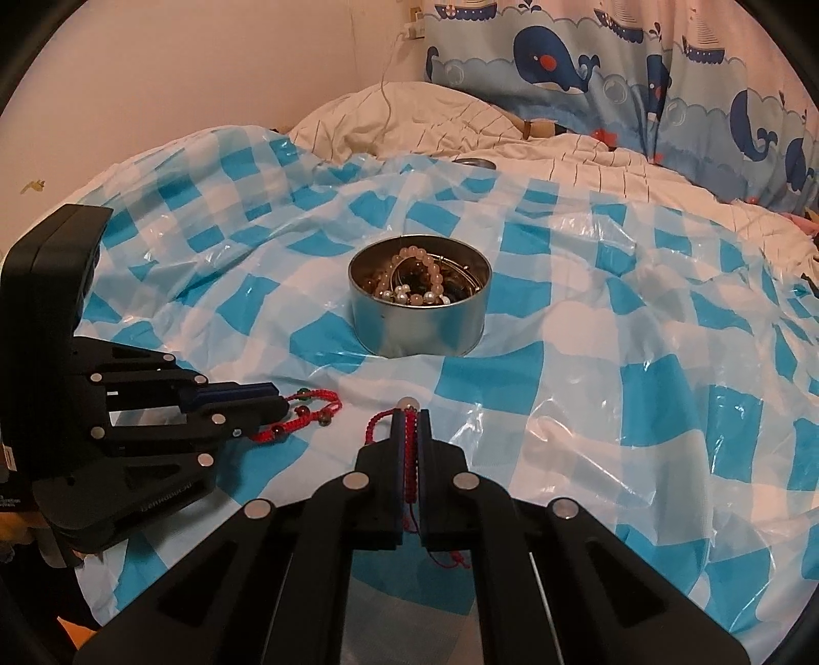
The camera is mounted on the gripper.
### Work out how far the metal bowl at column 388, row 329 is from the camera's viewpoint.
I'd say 19.2 centimetres.

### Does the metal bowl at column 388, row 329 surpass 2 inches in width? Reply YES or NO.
YES.

